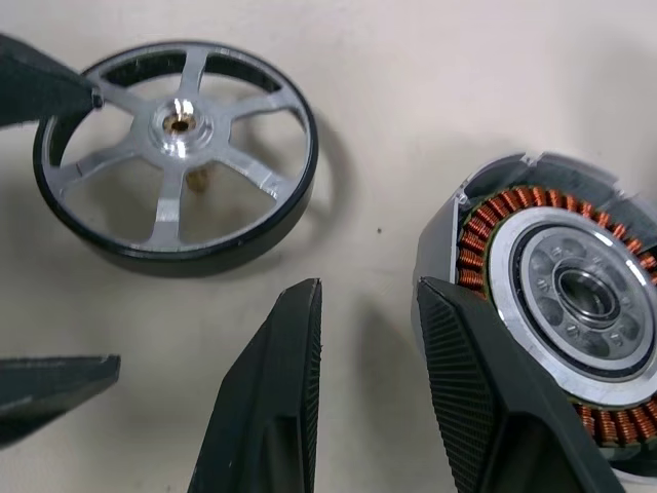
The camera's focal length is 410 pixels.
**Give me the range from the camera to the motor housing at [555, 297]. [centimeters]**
11.4

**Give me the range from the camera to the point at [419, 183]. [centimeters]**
15.0

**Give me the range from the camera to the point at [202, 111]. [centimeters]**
12.1

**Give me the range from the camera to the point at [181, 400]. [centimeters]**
10.5

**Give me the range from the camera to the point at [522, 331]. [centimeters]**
10.7

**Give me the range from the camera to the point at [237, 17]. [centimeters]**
17.8

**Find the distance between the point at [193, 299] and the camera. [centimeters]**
12.3

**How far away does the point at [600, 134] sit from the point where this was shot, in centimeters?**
16.9

